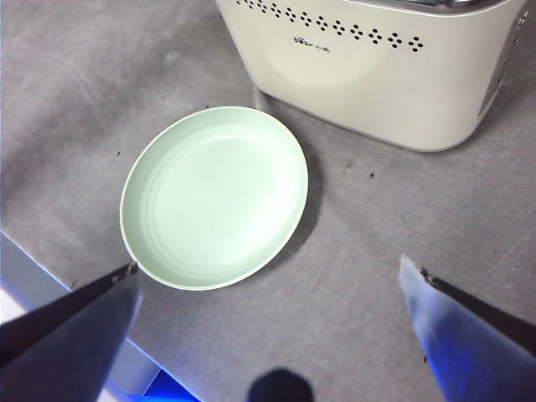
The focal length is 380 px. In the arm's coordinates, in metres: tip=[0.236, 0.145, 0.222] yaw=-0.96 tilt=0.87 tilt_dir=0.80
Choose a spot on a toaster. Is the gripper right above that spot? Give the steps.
Toaster: pixel (406, 73)
Spot straight below the gripper: (325, 344)
Error right in the picture ≈ 0.077 m
Error up in the picture ≈ 0.164 m
Picture right, in the arm's axes = (cos(yaw), sin(yaw)) = (cos(-0.96), sin(-0.96)) = (0.574, -0.819)
Picture up, in the arm's axes = (-sin(yaw), cos(yaw)) = (0.819, 0.574)
Move = error right × picture right + error up × picture up = 0.077 × (0.574, -0.819) + 0.164 × (0.819, 0.574) = (0.179, 0.031) m
Target = tip + move = (0.236, 0.145) + (0.179, 0.031) = (0.415, 0.176) m
Length of the move = √(0.179² + 0.031²) = 0.182 m
Lined up (within 0.02 m)? 0.182 ≥ 0.02, so no
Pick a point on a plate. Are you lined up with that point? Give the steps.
Plate: pixel (214, 192)
Spot straight below the gripper: (325, 344)
Error right in the picture ≈ -0.105 m
Error up in the picture ≈ 0.149 m
Picture right, in the arm's axes = (cos(yaw), sin(yaw)) = (cos(-0.96), sin(-0.96)) = (0.574, -0.819)
Picture up, in the arm's axes = (-sin(yaw), cos(yaw)) = (0.819, 0.574)
Move = error right × picture right + error up × picture up = -0.105 × (0.574, -0.819) + 0.149 × (0.819, 0.574) = (0.062, 0.172) m
Target = tip + move = (0.236, 0.145) + (0.062, 0.172) = (0.298, 0.317) m
Length of the move = √(0.062² + 0.172²) = 0.183 m
Lined up (within 0.02 m)? 0.183 ≥ 0.02, so no
